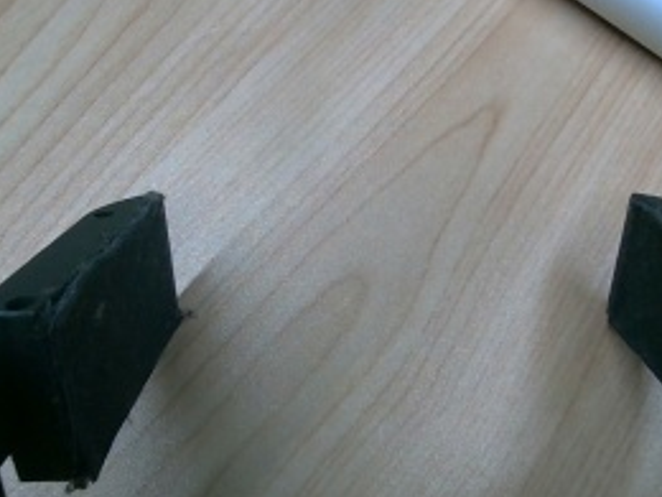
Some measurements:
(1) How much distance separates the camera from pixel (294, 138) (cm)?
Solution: ~11.5 centimetres
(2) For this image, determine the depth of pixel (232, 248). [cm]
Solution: ~10.6 centimetres
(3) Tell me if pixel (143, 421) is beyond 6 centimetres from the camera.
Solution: yes
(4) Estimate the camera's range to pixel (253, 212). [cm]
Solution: ~10.9 centimetres
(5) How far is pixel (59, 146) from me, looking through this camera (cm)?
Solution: ~11.6 centimetres
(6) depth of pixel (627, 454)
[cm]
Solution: ~8.9 centimetres
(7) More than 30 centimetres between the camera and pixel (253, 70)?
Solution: no
